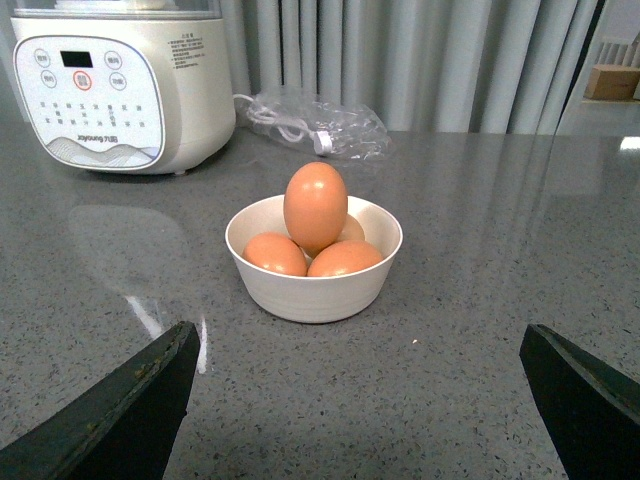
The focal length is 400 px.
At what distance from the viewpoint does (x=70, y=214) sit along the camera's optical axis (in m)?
0.389

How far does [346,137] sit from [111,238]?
1.041 ft

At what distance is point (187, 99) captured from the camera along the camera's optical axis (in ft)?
1.392

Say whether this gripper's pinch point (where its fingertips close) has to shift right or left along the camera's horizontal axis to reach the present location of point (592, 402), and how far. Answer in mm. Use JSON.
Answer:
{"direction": "right", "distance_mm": 45}

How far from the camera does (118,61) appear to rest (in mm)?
378

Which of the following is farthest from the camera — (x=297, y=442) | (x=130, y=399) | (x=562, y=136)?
(x=562, y=136)

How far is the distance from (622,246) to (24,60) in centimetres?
58.8

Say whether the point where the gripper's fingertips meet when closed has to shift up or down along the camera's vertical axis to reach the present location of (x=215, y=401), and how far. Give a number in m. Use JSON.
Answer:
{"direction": "down", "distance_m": 0.059}

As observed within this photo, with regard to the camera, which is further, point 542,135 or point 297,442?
point 542,135

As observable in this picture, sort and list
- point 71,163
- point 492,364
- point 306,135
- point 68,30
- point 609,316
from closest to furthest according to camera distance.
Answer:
point 492,364 → point 609,316 → point 68,30 → point 71,163 → point 306,135

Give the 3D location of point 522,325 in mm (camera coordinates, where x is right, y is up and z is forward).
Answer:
(132, -53, 259)

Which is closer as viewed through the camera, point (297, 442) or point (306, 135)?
point (297, 442)

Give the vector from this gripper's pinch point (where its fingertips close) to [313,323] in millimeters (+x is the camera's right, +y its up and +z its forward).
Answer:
(-13, -29, 159)

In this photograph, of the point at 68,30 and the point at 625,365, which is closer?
the point at 625,365

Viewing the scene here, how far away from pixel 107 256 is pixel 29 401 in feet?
0.465

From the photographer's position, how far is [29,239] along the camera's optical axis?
347 millimetres

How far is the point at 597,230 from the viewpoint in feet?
1.229

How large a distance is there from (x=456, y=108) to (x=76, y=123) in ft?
1.796

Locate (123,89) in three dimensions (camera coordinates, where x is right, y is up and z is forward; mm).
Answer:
(-195, 154, 391)

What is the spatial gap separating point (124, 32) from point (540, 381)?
0.434 m

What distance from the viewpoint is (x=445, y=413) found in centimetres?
20.2

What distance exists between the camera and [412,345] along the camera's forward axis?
9.56 inches

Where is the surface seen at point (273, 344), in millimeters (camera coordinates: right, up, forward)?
(-29, -61, 243)

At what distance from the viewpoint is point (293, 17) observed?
591mm

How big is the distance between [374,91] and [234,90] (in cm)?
23.3

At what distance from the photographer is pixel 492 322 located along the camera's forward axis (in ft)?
0.859

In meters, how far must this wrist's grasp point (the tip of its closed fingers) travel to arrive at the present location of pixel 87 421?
0.059
